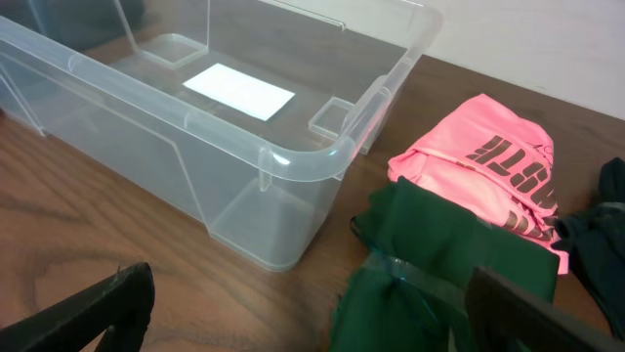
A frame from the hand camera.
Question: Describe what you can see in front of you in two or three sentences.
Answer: A clear plastic bin with a white rectangle visible through it sits on a brown wood-look surface. Beside it are a pink piece of fabric with dark lettering, a dark green piece of fabric and a darker, nearly black one. Two dark gripper fingers show at the bottom of the view, and there is a pale wall behind.

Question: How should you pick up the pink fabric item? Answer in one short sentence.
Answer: Pinch a raised fold of the cloth and lift it gently.

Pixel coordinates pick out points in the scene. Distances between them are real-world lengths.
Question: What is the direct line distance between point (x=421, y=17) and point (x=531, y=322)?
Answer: 31.2 cm.

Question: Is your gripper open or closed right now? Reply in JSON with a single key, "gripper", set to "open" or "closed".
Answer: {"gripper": "open"}

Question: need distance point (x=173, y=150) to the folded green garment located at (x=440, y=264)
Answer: 18.7 cm.

